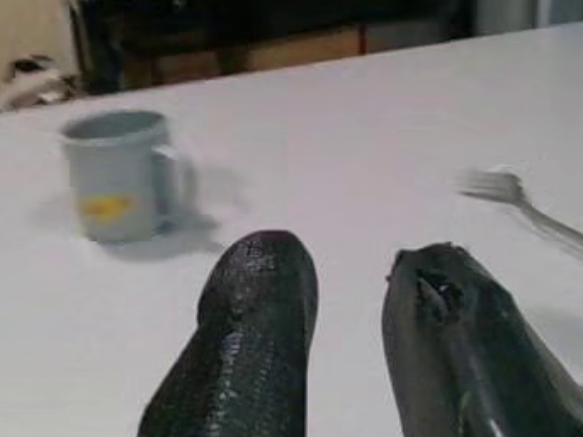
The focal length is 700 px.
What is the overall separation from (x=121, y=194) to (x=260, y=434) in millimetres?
438

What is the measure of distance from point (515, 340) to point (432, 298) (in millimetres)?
11

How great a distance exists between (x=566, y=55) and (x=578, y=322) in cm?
63.5

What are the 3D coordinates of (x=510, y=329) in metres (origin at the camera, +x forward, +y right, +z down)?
(0.073, 0.023, 0.012)

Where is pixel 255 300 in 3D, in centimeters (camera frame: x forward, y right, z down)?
(7.8, -0.4, 0.9)

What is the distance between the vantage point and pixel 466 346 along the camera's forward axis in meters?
0.071

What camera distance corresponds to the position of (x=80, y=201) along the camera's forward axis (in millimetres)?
489

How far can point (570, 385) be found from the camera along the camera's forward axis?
69 millimetres

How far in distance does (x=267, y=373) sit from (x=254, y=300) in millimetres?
13

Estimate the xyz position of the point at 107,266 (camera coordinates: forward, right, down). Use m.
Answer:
(0.470, -0.124, 0.033)

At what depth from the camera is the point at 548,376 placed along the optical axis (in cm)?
6.8

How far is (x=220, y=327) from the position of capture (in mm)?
74

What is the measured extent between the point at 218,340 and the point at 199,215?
0.467 metres

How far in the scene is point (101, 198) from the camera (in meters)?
0.481

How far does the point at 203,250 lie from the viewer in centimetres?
48.2

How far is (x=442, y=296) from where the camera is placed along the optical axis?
0.079 meters

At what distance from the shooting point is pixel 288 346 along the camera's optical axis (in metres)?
0.072

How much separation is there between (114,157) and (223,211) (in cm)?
10.3
